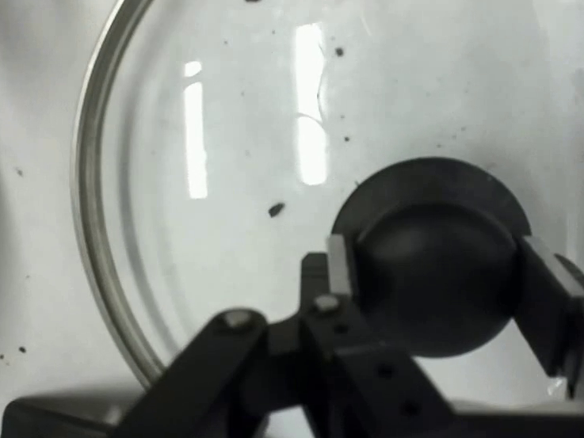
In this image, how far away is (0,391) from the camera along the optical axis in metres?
0.287

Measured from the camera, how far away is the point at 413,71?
7.96 inches

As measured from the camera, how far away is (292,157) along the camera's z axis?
0.221 meters

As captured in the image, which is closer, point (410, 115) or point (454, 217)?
point (454, 217)

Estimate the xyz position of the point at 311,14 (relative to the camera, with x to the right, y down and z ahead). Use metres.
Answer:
(0.007, -0.072, 0.204)

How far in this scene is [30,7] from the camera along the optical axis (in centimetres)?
22.7

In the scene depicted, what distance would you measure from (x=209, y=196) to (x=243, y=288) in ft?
0.133

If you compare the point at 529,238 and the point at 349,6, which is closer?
the point at 529,238

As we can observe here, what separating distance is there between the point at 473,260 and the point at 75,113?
0.154 m

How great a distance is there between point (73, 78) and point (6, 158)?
4.8cm

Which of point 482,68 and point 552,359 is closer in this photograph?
point 552,359

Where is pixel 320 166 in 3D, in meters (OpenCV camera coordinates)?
(0.011, -0.020, 0.219)

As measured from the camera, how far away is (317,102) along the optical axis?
0.213 metres

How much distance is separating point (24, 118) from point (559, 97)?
205 mm

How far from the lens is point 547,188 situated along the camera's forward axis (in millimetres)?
204

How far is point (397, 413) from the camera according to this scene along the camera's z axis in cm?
8.7

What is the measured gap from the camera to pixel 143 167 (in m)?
0.235

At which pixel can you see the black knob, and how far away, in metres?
(441, 301), 0.154 metres
